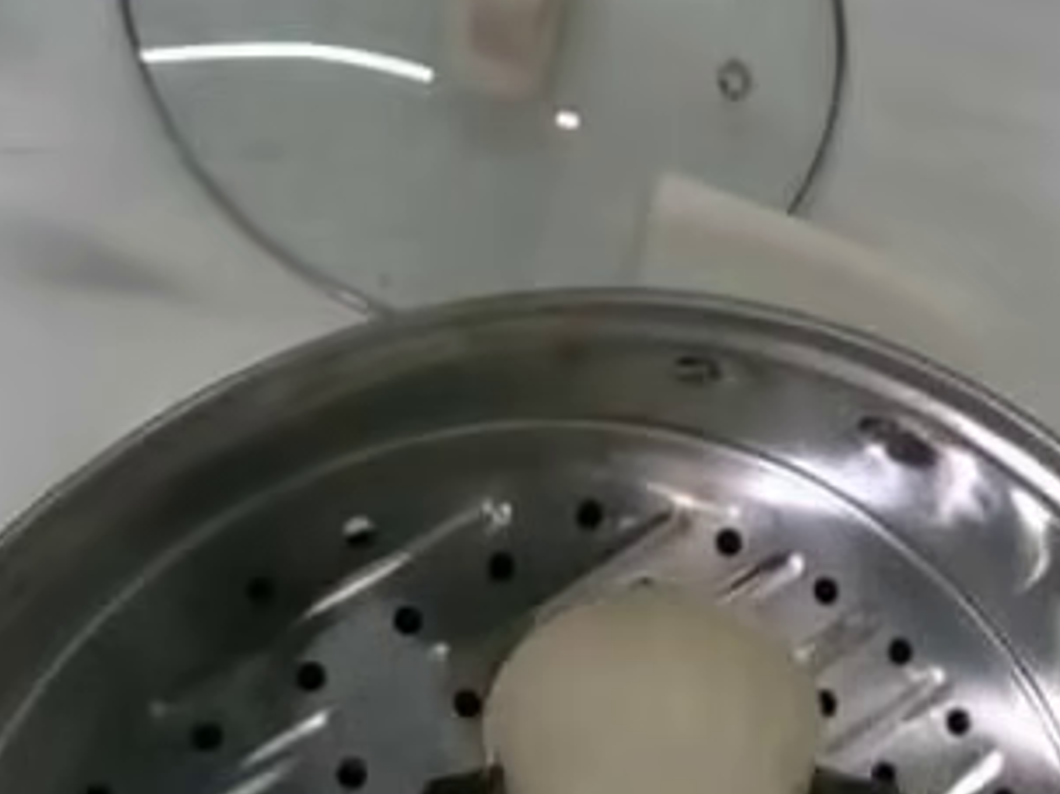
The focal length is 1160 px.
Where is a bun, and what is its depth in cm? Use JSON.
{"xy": [645, 736], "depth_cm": 22.8}
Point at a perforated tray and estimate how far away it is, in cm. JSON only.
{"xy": [313, 701], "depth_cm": 25.8}
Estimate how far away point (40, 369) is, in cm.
40.5
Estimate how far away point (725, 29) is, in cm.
47.7
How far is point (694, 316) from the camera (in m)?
0.219
